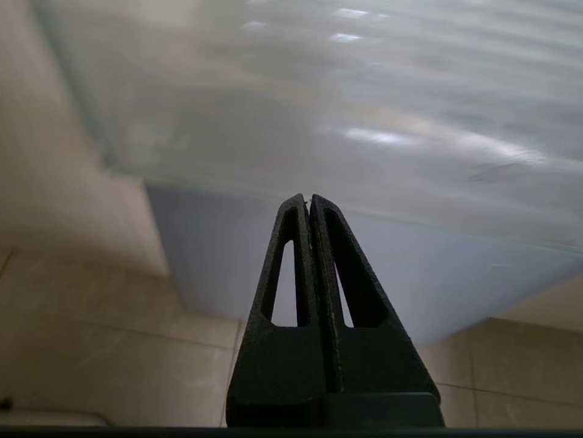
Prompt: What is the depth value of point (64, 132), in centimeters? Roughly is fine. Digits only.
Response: 53

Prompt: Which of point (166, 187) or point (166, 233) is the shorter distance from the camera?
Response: point (166, 187)

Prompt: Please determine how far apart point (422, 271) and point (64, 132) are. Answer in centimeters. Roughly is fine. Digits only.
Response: 57

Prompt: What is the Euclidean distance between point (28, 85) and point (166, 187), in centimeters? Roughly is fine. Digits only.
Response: 21

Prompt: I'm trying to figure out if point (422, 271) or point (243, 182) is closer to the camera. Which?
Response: point (243, 182)

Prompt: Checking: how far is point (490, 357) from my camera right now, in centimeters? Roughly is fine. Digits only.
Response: 96

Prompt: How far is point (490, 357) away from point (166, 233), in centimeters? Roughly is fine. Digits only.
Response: 83

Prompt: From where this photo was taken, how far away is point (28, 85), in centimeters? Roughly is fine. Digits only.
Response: 46

